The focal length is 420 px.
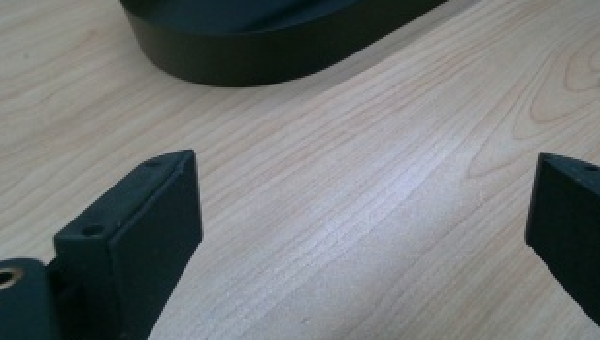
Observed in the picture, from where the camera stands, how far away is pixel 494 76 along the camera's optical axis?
0.653ft

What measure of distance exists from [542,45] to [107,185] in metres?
0.222

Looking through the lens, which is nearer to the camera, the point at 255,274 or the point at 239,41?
the point at 255,274

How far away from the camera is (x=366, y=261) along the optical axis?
147 mm

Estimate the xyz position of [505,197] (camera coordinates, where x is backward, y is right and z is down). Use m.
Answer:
(-0.157, 0.079, 0.010)

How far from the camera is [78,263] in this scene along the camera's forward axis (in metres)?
0.067

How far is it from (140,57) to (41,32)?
0.077 m

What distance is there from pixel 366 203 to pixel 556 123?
0.308 ft

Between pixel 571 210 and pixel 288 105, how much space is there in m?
0.140

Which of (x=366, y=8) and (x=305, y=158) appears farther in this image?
(x=366, y=8)

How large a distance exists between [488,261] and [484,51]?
12.0 cm

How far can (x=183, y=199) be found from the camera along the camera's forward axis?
0.298 feet

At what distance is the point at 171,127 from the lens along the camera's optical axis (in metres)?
0.199

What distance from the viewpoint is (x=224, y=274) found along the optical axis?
0.493 ft

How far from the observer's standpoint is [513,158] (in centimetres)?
16.8

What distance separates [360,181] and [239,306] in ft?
0.213

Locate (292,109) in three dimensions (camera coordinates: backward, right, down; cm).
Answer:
(-19.9, -0.3, -2.8)

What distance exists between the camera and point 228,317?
0.462 feet

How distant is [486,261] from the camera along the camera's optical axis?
5.61 inches

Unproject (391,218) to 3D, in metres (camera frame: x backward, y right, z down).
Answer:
(-0.157, 0.034, 0.018)

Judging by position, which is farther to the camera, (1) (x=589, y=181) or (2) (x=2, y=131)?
(2) (x=2, y=131)

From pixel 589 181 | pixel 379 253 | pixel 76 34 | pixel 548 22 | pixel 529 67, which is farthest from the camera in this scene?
pixel 76 34

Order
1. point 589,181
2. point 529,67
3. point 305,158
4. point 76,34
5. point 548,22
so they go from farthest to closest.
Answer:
point 76,34 > point 548,22 > point 529,67 > point 305,158 > point 589,181
